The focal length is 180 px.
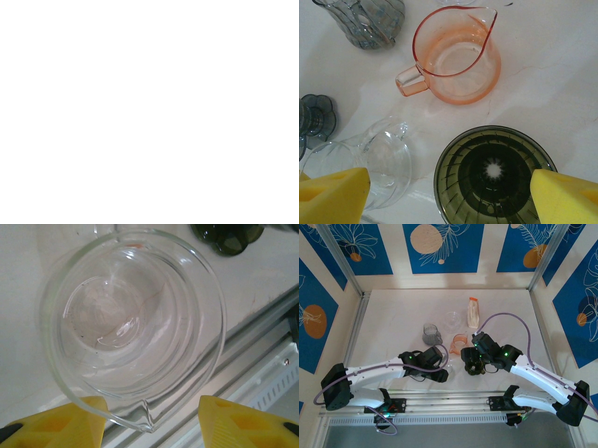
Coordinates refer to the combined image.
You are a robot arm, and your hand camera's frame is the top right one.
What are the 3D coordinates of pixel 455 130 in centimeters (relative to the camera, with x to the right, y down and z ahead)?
(1.1, 2.6, 25.3)

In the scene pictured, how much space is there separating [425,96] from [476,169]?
12.5cm

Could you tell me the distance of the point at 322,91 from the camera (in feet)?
1.054

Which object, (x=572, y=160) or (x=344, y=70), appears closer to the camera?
(x=572, y=160)

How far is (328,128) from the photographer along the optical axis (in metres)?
0.294

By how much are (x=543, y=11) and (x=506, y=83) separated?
11.0 cm

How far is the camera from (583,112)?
0.217 metres

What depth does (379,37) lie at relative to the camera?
23.0 cm

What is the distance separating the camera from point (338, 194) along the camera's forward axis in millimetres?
69

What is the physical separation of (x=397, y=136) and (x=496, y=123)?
0.472ft

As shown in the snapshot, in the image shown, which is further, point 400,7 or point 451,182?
point 400,7

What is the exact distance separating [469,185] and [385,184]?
0.445 ft

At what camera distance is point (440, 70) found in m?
0.270

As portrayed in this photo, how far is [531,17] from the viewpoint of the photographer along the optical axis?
0.811ft

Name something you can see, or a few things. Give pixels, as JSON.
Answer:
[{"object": "dark green ribbed glass dripper", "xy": [495, 177]}, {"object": "pink glass pitcher", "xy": [457, 60]}]

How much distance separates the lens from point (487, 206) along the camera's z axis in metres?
0.190

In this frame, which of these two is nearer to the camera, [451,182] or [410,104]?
[451,182]

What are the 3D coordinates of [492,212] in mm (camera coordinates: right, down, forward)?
(45, 101, 183)
